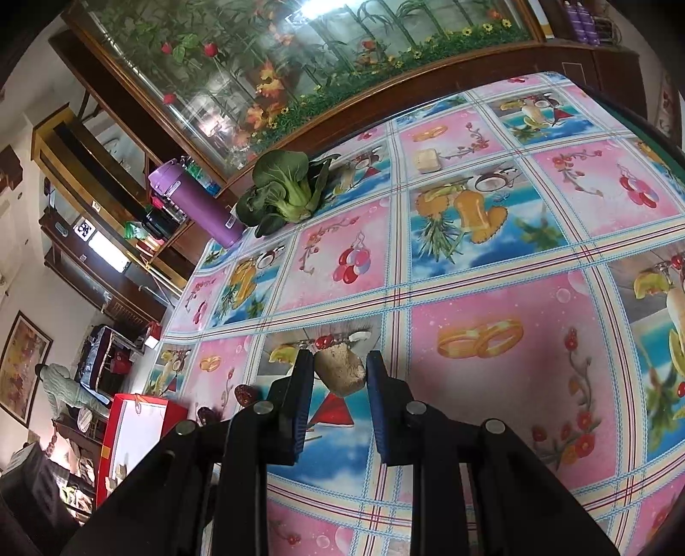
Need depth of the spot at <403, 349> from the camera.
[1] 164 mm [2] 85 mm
[1] 164 mm
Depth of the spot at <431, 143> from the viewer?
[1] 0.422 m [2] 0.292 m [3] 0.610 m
[2] 0.292 m
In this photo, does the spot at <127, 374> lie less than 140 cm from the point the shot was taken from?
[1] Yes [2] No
[2] No
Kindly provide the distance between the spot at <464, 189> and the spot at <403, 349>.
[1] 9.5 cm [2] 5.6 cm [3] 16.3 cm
[3] 16.3 cm
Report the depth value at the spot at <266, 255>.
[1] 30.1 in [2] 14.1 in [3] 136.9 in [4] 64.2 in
[2] 14.1 in
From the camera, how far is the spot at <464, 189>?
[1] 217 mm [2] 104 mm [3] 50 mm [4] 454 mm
[1] 217 mm
